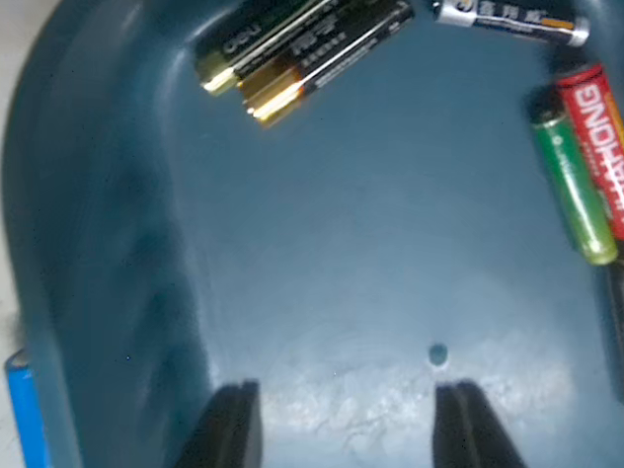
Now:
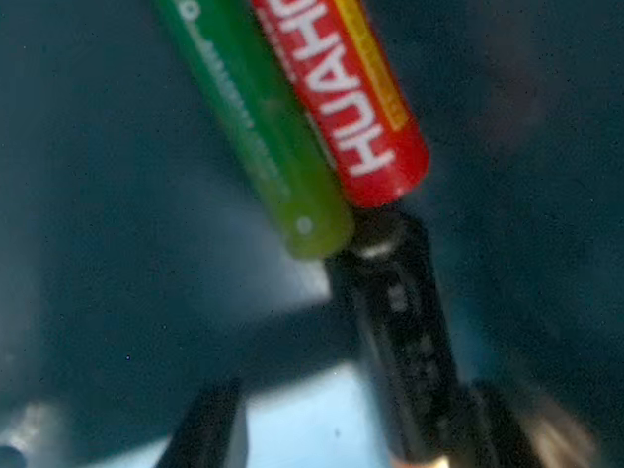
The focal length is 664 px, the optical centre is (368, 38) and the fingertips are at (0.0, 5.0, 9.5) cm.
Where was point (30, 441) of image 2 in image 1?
[451, 343]
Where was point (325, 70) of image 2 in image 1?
[615, 171]
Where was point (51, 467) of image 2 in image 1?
[459, 359]
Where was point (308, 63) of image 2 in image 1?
[608, 167]
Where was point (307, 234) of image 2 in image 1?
[596, 250]
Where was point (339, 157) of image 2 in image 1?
[615, 213]
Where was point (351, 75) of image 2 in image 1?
out of view
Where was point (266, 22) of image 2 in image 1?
[587, 148]
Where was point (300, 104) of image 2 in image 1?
[598, 186]
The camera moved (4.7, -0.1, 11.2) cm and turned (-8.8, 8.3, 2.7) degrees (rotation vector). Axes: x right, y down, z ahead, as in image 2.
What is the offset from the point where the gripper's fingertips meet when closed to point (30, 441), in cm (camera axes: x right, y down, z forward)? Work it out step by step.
Match in image 1: (451, 343)
Lens distortion: small
Corrected for the turn = (451, 343) rotated by (8.8, -8.3, -2.7) degrees = (363, 223)
Disparity in x = 363 - 30 = 333 px
Pixels from centre = 363 - 368 = -5 px
Depth = (focal length * move right - pixels from centre * move ahead) / disparity = (664 * 4.7 - (-5) * 11.2) / 333 = (3120.8 - (-56)) / 333 = 3176.8 / 333 = 9.5 cm
Right of the camera ≈ -4.9 cm
Down from the camera ≈ 5.4 cm
Offset = (right, down, depth) - fingertips = (-4.9, 5.4, 9.5) - (0.0, 5.0, 9.5) = (-4.9, 0.4, 0.0) cm
If I closed now, would that point be between the fingertips? maybe
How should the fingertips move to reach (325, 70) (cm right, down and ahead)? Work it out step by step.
Match in image 1: (615, 171)
Lens distortion: small
Corrected for the turn = (615, 171) rotated by (8.8, -8.3, -2.7) degrees = (510, 55)
Disparity in x = 510 - 325 = 185 px
Pixels from centre = 510 - 368 = 142 px
Depth = (focal length * move right - pixels from centre * move ahead) / disparity = (664 * 4.7 - 142 * 11.2) / 185 = (3120.8 - 1590.4) / 185 = 1530.4 / 185 = 8.3 cm
Right of the camera = (x - centre x) * depth / focal length = (325 - 368) * 8.3 / 664 = -0.5 cm
Down from the camera = (y - centre y) * depth / focal length = (70 - 38) * 8.3 / 664 = 0.4 cm
Offset = (right, down, depth) - fingertips = (-0.5, 0.4, 8.3) - (0.0, 5.0, 9.5) = (-0.5, -4.6, -1.2) cm
If I closed now, would that point be between the fingertips? no
